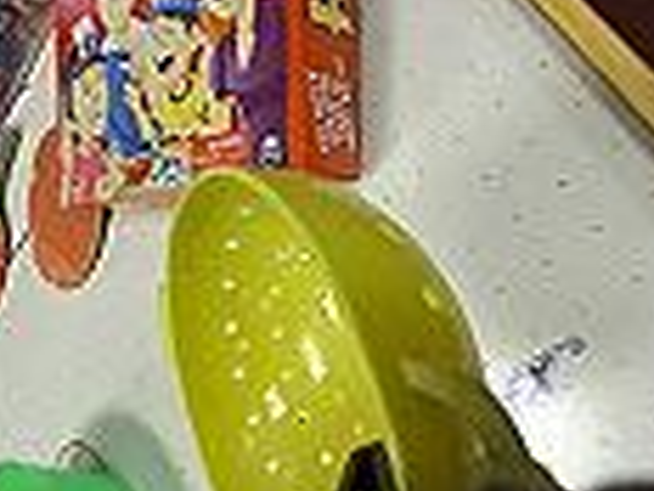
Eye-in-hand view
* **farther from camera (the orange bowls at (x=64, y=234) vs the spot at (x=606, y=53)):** orange bowls at (x=64, y=234)
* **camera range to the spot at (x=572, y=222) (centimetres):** 22.1
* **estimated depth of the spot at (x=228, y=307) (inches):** 7.5
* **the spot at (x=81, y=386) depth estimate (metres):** 0.517
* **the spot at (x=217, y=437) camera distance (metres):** 0.183
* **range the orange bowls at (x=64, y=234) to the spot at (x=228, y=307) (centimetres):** 40.5
